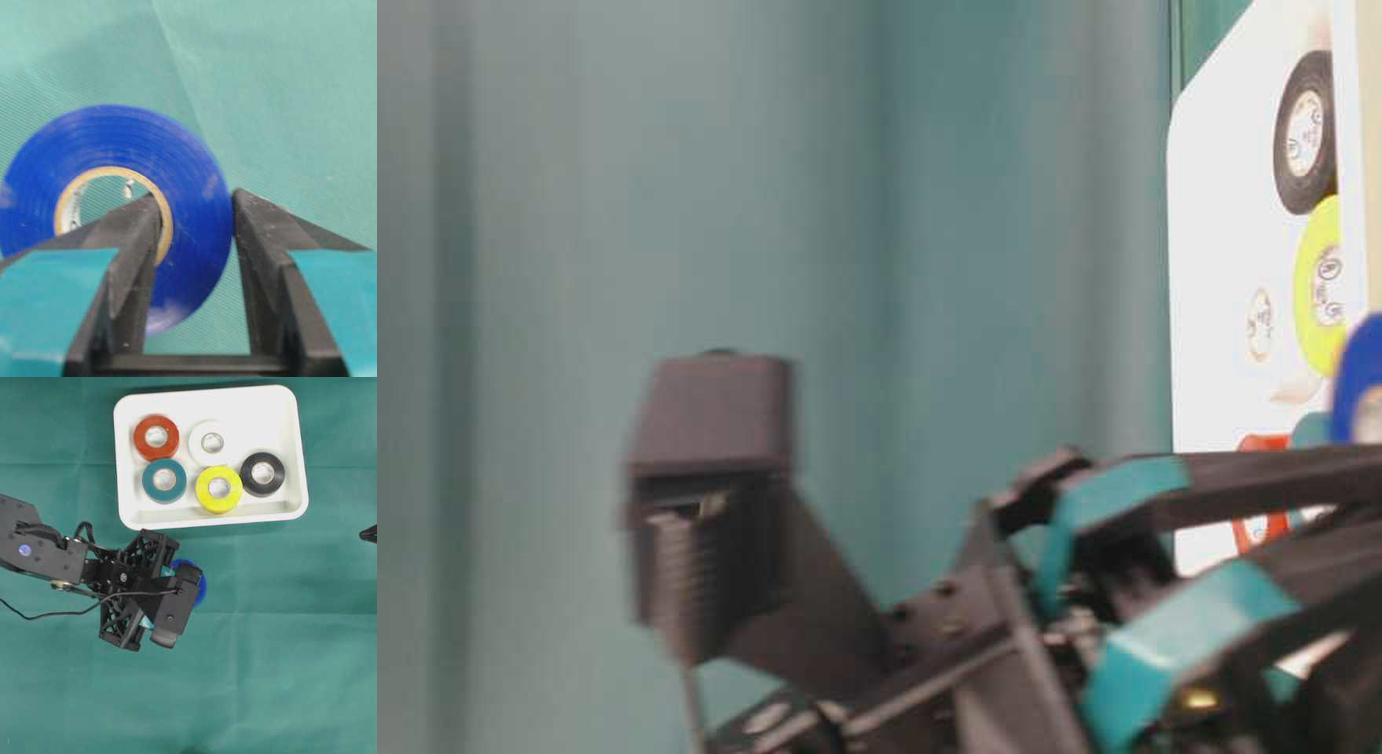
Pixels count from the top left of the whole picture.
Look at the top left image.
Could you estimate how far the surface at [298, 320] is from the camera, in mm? 79
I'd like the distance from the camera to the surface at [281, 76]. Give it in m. 0.227
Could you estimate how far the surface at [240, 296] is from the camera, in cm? 23.1
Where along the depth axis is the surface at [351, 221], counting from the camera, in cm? 22.6
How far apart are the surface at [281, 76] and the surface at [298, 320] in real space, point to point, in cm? 16.6
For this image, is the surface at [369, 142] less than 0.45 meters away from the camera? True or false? true
